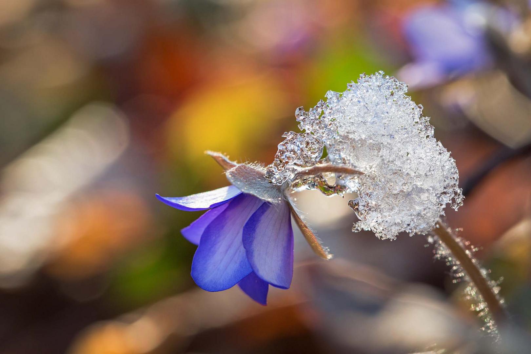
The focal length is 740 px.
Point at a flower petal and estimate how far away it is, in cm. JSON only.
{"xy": [225, 246], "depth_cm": 8.7}
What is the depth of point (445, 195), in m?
0.08
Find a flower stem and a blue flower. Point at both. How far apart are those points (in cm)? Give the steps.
Flower stem: pixel (471, 271), depth ~ 9.1 cm
Blue flower: pixel (243, 232), depth ~ 8.3 cm
Gap across the image ~ 2.8 cm
Depth gap = 9.1 - 8.3 = 0.8 cm
Total distance = sqrt(gap across the image**2 + depth gap**2) = sqrt(2.8**2 + 0.8**2) = 2.9 cm
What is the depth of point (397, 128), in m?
0.08
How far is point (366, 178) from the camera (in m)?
0.08
